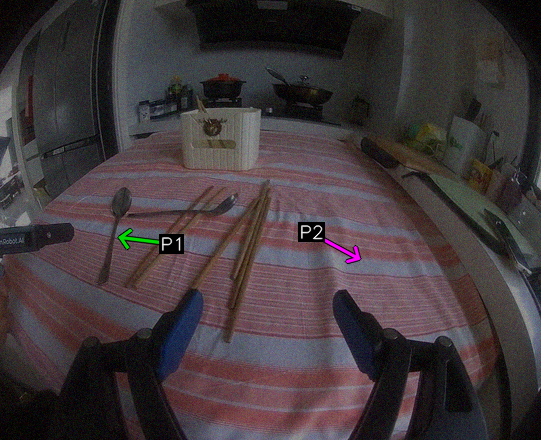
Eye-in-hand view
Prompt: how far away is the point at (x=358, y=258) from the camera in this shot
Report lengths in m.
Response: 0.238

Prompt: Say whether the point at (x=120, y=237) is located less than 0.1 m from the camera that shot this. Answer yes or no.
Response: No

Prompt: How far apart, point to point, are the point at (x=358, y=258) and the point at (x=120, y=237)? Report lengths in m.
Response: 0.316

